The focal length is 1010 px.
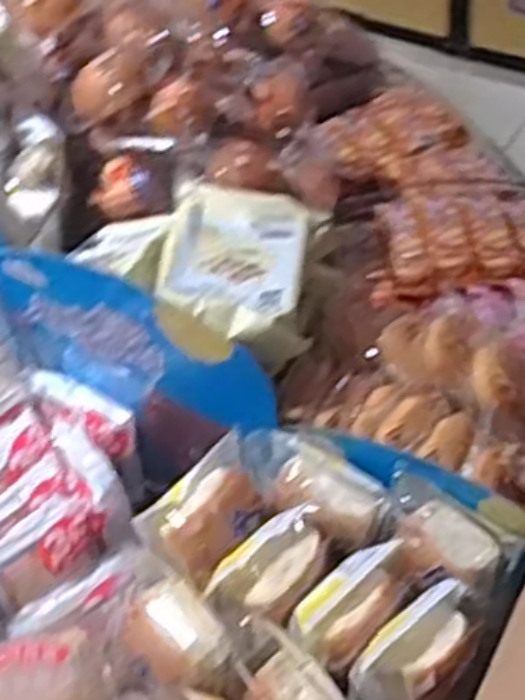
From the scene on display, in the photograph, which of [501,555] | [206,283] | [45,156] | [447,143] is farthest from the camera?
[447,143]

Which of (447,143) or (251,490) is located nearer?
(251,490)

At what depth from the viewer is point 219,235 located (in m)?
0.84

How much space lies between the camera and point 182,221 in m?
0.85

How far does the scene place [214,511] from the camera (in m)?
0.74

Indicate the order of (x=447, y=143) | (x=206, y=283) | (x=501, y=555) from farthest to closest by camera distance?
(x=447, y=143) → (x=206, y=283) → (x=501, y=555)

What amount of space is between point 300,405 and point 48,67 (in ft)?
1.50

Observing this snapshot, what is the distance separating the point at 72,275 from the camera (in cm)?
82.4

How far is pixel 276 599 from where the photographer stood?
0.73 meters

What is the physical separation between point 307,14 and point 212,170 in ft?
1.10

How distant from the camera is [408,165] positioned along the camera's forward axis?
1.20m

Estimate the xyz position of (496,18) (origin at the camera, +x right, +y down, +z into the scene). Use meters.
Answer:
(0.585, -0.822, 2.557)

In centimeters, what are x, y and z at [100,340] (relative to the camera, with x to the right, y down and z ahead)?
(-13.6, -0.6, 86.7)

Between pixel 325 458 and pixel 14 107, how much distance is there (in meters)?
0.46

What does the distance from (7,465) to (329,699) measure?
1.212 ft

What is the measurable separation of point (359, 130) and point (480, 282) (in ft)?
1.08

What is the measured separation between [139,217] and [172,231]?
0.15 meters

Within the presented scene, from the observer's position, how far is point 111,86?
94.6cm

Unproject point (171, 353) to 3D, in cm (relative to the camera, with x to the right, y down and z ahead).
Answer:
(-7.2, 0.4, 81.8)

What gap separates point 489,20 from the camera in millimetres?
2567

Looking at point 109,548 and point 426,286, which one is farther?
point 426,286

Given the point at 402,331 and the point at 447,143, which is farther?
the point at 447,143

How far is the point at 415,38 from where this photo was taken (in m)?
2.69
